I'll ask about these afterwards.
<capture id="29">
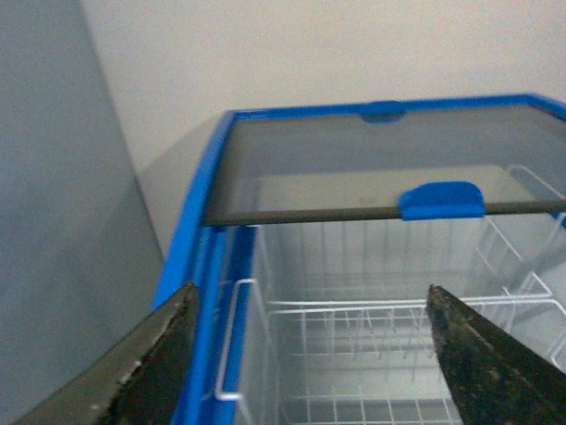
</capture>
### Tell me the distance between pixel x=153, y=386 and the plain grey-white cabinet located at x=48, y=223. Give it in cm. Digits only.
54.4

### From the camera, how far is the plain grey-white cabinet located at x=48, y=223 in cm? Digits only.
51.9

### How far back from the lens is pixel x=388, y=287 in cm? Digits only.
76.0

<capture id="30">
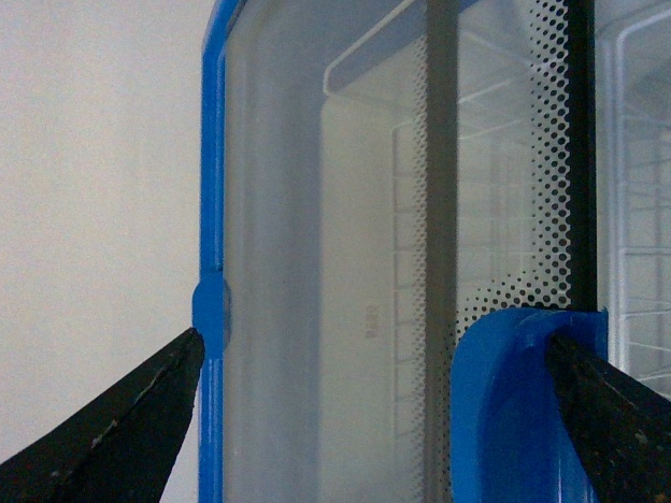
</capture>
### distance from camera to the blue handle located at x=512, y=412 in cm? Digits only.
9.4

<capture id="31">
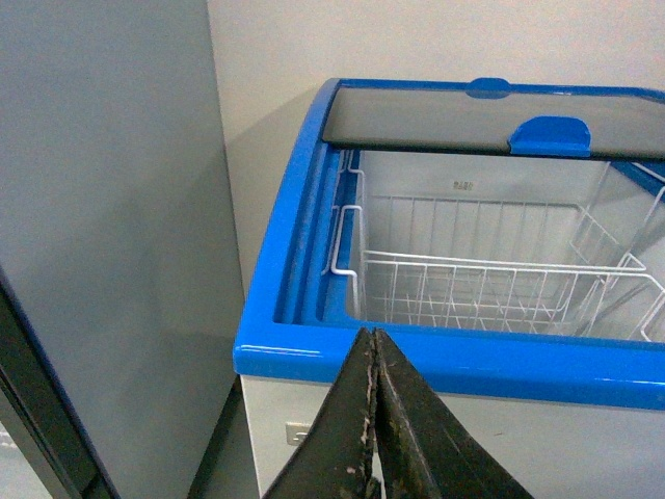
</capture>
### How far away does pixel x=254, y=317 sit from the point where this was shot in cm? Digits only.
26.4

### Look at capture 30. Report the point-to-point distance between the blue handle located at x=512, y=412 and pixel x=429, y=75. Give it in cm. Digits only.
11.2

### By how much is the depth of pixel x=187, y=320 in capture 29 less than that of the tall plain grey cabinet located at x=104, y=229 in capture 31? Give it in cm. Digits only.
41.7

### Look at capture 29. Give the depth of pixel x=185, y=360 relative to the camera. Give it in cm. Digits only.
8.9

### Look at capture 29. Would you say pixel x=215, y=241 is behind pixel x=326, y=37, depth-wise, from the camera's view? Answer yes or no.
no

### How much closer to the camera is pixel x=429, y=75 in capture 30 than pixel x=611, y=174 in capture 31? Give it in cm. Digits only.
52.4

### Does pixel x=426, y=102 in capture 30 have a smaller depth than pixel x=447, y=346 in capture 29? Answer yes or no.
no

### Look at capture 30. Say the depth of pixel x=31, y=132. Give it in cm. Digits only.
38.7

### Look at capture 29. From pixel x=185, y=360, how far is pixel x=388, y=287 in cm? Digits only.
72.3

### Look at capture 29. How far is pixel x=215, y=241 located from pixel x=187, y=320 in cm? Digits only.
30.2

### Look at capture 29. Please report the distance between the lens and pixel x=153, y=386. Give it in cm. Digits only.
7.2

